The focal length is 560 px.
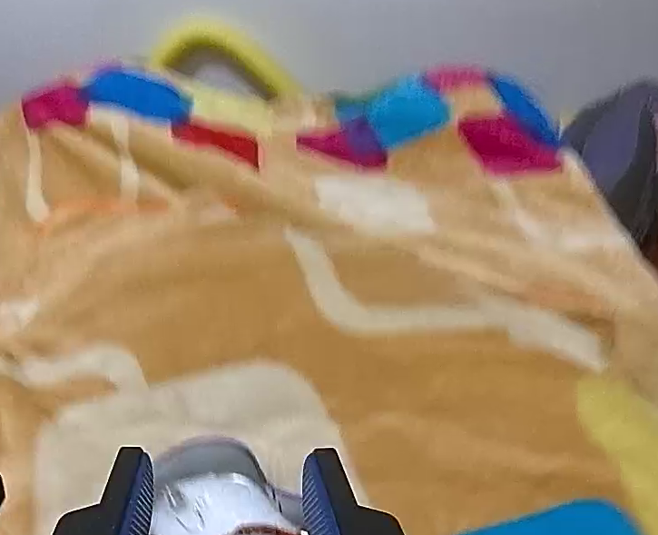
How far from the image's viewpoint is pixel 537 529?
22.1 centimetres

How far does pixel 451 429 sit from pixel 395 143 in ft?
1.585

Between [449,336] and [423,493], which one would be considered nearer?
[423,493]

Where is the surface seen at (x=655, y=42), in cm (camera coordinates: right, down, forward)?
(92.4, -62.8, 126.7)

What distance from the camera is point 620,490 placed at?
0.231m

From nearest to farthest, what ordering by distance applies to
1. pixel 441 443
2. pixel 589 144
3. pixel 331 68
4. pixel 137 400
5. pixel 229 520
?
1. pixel 229 520
2. pixel 441 443
3. pixel 137 400
4. pixel 589 144
5. pixel 331 68

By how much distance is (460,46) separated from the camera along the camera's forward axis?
1.345m

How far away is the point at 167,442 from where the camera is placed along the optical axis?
0.283 meters

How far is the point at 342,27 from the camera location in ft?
4.366

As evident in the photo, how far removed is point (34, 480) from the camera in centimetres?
25.6

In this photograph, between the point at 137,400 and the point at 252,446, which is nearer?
the point at 252,446

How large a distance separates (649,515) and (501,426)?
0.092m

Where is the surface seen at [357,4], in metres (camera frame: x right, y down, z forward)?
(0.093, -0.651, 1.292)

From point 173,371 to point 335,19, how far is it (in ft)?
4.004

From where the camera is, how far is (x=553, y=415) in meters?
0.271

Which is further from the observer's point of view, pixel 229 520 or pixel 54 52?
pixel 54 52

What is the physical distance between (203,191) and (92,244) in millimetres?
115

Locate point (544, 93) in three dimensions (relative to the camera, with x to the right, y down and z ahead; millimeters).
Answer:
(598, -476, 1402)

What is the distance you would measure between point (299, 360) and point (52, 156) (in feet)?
1.457

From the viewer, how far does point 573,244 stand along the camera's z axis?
52.4cm

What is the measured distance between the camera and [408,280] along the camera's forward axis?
368 millimetres

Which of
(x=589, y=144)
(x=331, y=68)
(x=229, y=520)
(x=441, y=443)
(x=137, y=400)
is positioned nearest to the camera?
(x=229, y=520)

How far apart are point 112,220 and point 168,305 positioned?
0.750 ft
